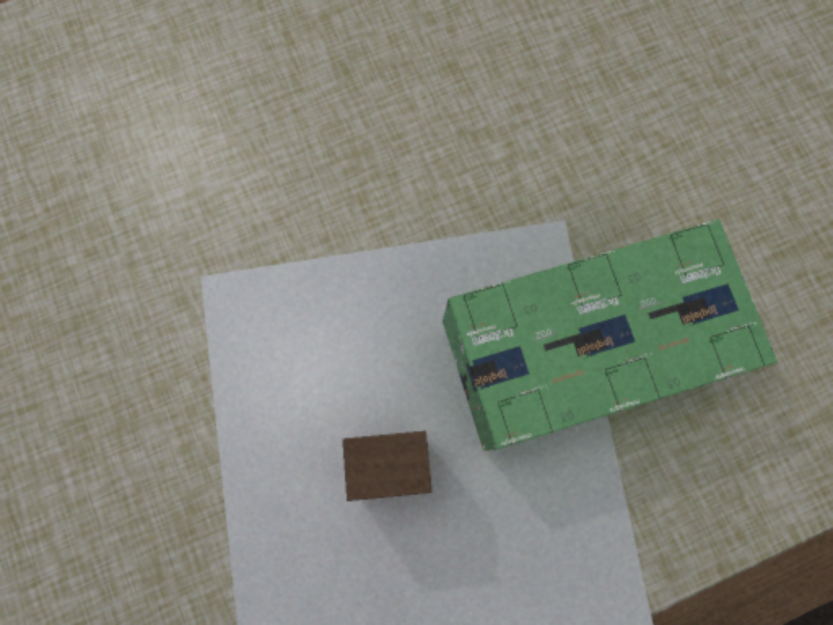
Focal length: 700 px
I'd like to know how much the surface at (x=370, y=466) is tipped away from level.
About 0 deg
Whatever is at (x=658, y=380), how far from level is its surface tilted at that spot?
About 0 deg
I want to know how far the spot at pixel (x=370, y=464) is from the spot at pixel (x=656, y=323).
About 19.6 cm
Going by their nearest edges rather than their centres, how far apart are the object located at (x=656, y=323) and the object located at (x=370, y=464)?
About 3.7 cm
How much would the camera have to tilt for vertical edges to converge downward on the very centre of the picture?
About 12 deg
